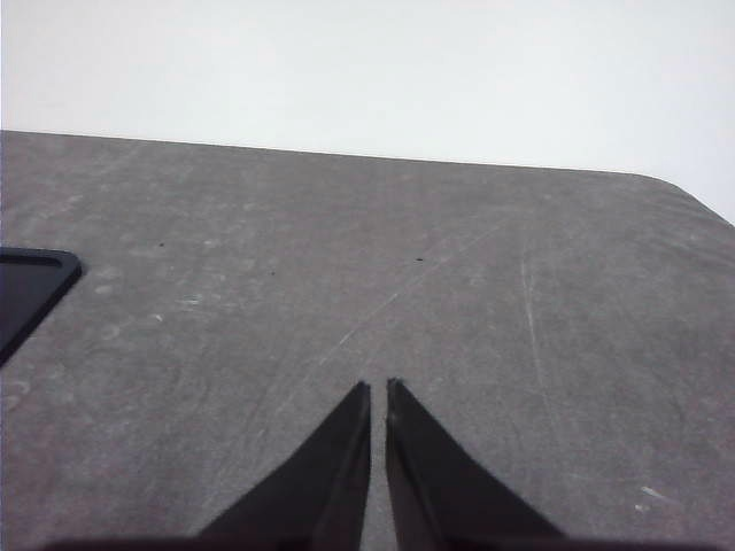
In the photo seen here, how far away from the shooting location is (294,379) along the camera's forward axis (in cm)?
32.0

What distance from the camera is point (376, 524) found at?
241 millimetres

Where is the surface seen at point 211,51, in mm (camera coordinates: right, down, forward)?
(-202, -272, 637)

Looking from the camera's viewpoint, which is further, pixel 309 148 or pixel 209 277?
pixel 309 148

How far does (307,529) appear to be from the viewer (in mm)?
68

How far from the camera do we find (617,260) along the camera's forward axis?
1.649ft

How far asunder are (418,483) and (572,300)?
0.383 m

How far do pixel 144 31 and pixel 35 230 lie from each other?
0.305m

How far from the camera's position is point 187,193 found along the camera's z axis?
1.814 ft

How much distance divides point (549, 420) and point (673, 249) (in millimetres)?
324

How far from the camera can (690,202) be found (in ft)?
2.180

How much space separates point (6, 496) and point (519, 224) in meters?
0.480

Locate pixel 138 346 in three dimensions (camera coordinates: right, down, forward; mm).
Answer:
(-153, 46, 335)

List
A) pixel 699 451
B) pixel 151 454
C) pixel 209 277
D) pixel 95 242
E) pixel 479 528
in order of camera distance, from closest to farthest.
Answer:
pixel 479 528, pixel 151 454, pixel 699 451, pixel 209 277, pixel 95 242

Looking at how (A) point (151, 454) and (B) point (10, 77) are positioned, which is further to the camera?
(B) point (10, 77)

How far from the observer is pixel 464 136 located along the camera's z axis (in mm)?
694

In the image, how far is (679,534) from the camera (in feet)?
0.816

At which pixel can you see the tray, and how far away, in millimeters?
(29, 287), 372 millimeters
